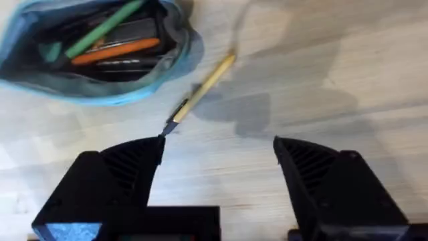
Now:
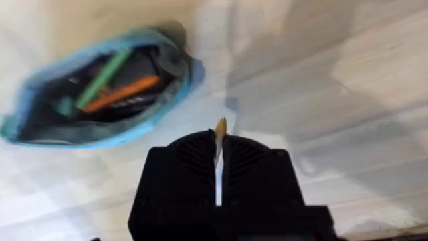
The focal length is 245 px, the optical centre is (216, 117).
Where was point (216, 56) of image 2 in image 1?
[219, 31]
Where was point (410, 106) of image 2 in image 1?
[381, 108]
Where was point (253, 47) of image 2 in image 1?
[256, 29]
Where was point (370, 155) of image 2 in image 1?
[340, 148]
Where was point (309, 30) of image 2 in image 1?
[310, 23]
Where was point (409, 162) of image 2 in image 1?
[371, 158]
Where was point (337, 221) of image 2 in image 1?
hidden
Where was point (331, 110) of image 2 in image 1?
[314, 101]
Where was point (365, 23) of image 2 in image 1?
[359, 26]
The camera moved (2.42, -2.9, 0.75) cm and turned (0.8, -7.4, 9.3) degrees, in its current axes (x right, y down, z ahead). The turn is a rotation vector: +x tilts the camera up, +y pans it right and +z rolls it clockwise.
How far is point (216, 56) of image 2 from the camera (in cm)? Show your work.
Same point in image 1: (219, 31)
Lens distortion: small
Corrected for the turn = (219, 31) rotated by (-0.8, 7.4, -9.3) degrees = (237, 32)
Parallax in y = 32 - 56 = -24 px
Pixels from centre = 32 - 117 = -85 px
Depth = (focal length · move down - pixels from centre · move ahead) / parallax = (245 · (-2.9) - (-85) · 0.75) / (-24) = (-710.5 - (-63.75)) / (-24) = -646.75 / (-24) = 26.9 cm
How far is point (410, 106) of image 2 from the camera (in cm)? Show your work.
Same point in image 1: (381, 108)
Lens distortion: small
Corrected for the turn = (381, 108) rotated by (-0.8, 7.4, -9.3) degrees = (427, 79)
Parallax in y = 79 - 106 = -27 px
Pixels from centre = 79 - 117 = -38 px
Depth = (focal length · move down - pixels from centre · move ahead) / parallax = (245 · (-2.9) - (-38) · 0.75) / (-27) = (-710.5 - (-28.5)) / (-27) = -682 / (-27) = 25.3 cm
